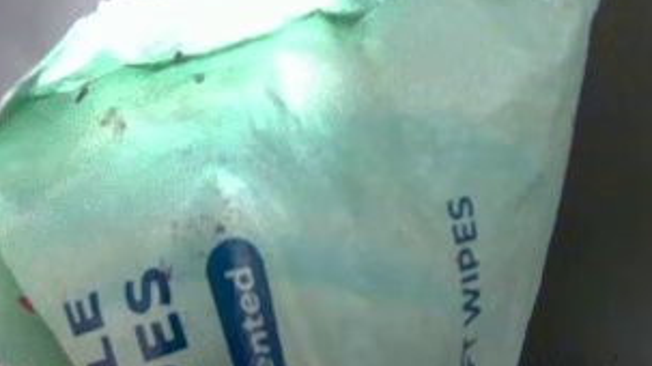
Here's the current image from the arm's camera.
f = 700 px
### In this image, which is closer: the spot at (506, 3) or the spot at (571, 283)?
The spot at (506, 3), I think.

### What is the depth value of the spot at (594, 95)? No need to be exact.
I'd estimate 10 cm.

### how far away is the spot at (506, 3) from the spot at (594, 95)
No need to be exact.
It's about 3 cm.

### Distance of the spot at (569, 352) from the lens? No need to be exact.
About 11 cm from the camera.

